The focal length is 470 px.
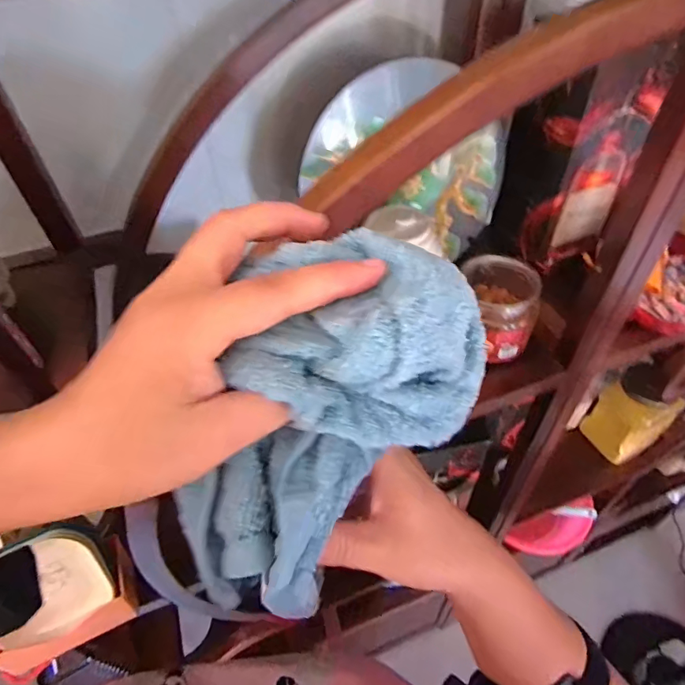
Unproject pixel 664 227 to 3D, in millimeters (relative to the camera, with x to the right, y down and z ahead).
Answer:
(318, -113, 468)

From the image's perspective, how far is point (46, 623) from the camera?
0.585m

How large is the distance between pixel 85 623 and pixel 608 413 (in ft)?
3.626

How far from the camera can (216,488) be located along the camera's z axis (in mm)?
223

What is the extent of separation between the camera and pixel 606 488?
121.0 centimetres

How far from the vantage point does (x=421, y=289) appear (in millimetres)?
191

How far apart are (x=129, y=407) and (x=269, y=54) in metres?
0.485

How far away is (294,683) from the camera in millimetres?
302

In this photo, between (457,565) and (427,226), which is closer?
(457,565)

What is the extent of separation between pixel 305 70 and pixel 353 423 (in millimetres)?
590

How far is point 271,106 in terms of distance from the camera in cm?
64.4

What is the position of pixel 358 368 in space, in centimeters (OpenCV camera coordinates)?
(0.6, 0.9, 17.5)

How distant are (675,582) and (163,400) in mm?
2051

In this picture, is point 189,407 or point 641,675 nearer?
point 189,407

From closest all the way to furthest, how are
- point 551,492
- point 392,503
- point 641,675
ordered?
1. point 392,503
2. point 551,492
3. point 641,675

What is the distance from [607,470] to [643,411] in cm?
20.7

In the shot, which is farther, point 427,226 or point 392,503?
point 427,226

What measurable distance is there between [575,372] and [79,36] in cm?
73.3

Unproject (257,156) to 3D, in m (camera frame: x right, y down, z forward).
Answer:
(-0.120, -0.264, 0.674)

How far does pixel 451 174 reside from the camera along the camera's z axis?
2.123 feet

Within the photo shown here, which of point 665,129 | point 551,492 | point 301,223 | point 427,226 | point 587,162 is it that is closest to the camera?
point 301,223

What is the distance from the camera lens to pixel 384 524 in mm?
255

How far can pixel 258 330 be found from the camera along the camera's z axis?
0.181m
